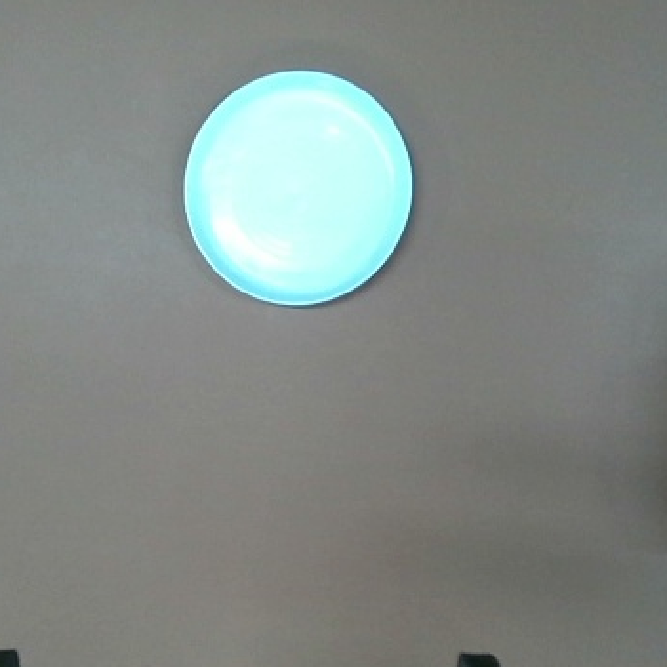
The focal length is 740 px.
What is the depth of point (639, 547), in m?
0.62
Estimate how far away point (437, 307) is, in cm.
61.5
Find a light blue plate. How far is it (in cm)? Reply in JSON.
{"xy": [298, 170], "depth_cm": 60.4}
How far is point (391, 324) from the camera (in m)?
0.62
